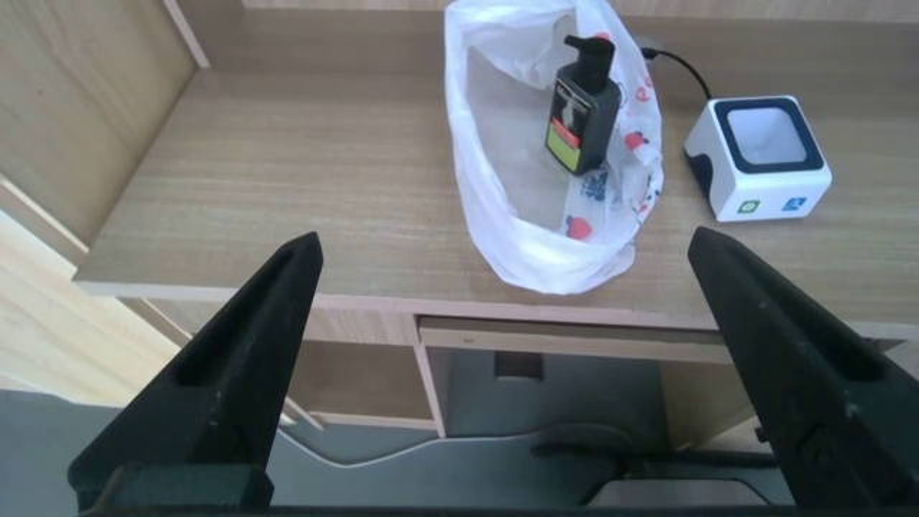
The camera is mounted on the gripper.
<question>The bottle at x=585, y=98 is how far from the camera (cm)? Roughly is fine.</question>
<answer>~42 centimeters</answer>
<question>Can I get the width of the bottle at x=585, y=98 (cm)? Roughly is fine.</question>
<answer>~6 centimeters</answer>
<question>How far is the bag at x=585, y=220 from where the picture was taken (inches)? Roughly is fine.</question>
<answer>~18 inches</answer>
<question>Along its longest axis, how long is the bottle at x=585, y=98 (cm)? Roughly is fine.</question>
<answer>~13 centimeters</answer>
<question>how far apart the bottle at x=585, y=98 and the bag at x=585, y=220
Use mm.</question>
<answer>~110 millimeters</answer>
